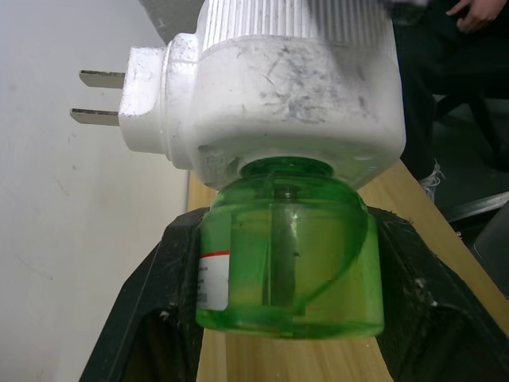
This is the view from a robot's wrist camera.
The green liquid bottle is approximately 0.039m in width.
